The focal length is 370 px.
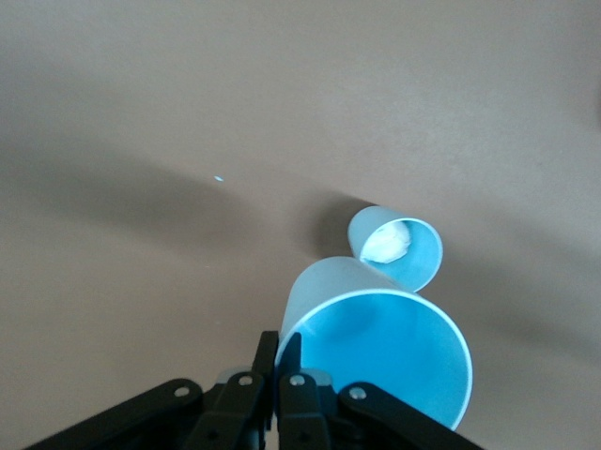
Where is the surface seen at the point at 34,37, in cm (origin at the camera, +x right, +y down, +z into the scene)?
(-22.6, -16.1, 30.3)

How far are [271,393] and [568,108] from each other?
43.5 centimetres

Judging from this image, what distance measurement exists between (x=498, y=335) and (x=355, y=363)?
0.363 metres

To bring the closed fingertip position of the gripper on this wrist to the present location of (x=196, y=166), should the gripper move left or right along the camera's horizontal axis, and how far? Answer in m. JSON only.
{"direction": "left", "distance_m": 0.094}

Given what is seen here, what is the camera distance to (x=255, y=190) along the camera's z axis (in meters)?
0.370

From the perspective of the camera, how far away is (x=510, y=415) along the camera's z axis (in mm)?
527

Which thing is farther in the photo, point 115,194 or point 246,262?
point 246,262

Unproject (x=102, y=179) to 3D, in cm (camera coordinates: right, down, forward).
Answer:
(-19.2, -4.8, 34.6)

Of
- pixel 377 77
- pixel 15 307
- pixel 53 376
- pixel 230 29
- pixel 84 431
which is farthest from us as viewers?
pixel 53 376

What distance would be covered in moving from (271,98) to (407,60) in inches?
5.35

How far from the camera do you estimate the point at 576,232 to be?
0.439m

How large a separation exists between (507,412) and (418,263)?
12.77 inches

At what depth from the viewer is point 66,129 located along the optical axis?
32.8 cm

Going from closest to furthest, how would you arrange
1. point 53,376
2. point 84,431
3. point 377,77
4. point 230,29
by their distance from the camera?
point 84,431
point 230,29
point 377,77
point 53,376

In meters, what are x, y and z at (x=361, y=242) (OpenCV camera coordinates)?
(0.053, 0.012, 0.337)

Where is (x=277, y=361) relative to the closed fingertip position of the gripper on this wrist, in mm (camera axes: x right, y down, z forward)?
(1, -13, -29)

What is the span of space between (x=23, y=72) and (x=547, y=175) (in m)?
0.531

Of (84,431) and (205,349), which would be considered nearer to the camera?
(84,431)

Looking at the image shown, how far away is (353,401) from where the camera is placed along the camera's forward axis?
0.106 m

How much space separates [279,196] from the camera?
0.375 meters

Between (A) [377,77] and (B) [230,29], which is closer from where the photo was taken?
(B) [230,29]

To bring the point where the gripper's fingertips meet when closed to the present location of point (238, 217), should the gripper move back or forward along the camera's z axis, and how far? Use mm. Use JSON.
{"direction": "forward", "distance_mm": 212}

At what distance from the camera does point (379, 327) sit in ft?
0.667

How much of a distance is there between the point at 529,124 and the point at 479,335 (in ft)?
0.867

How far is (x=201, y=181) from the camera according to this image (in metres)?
0.360

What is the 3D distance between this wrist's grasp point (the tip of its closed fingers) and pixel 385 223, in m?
0.190

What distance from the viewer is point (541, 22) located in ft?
1.164
